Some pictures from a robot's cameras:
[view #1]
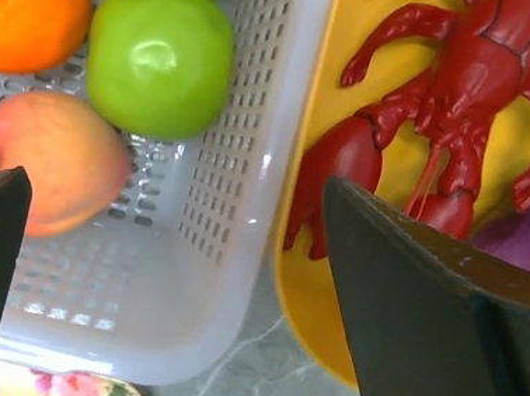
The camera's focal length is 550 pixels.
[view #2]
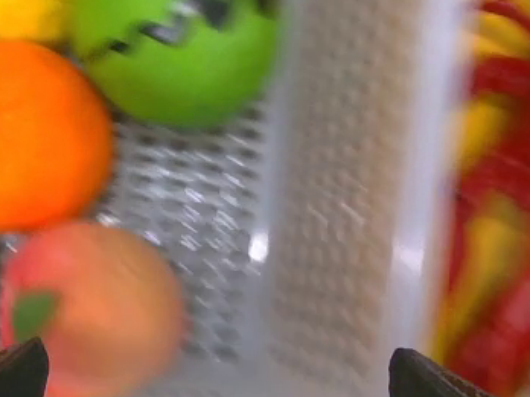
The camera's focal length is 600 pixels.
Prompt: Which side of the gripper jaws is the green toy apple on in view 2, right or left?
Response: Left.

